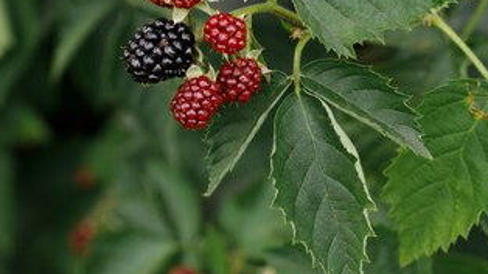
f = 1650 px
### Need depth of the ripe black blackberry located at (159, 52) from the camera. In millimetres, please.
476 millimeters

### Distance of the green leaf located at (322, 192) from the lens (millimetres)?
478 millimeters

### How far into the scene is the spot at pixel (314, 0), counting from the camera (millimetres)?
488 millimeters

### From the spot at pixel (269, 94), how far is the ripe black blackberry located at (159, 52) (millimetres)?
37 millimeters

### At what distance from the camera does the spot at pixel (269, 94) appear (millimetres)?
489 millimeters

